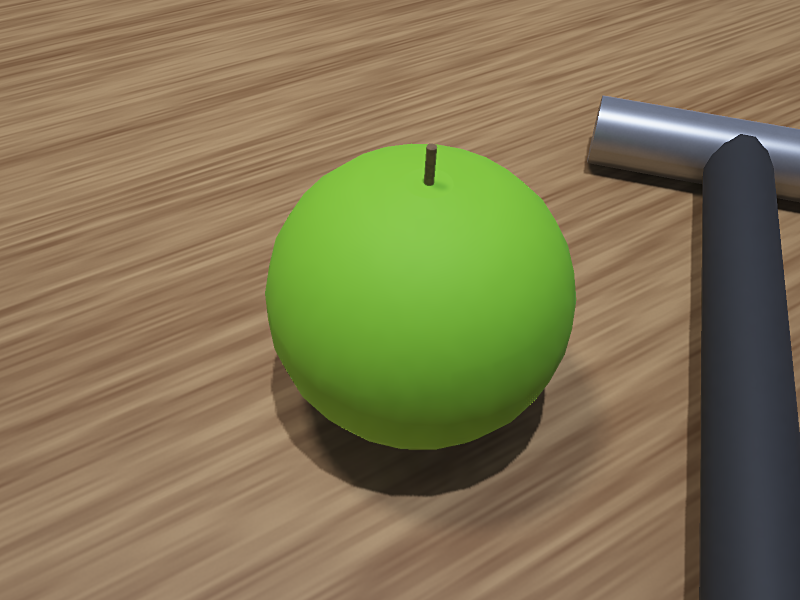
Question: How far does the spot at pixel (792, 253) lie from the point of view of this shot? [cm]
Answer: 29.2cm.

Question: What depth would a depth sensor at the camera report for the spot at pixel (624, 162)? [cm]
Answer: 31.3cm.

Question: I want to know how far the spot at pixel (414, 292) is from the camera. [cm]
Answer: 17.6cm.

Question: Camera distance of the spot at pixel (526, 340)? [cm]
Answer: 18.5cm.

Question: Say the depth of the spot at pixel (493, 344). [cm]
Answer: 18.0cm.

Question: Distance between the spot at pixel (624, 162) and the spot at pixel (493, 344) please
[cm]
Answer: 16.1cm.

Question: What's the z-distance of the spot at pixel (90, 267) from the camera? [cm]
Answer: 27.3cm.

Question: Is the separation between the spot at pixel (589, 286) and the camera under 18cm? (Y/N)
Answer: N.

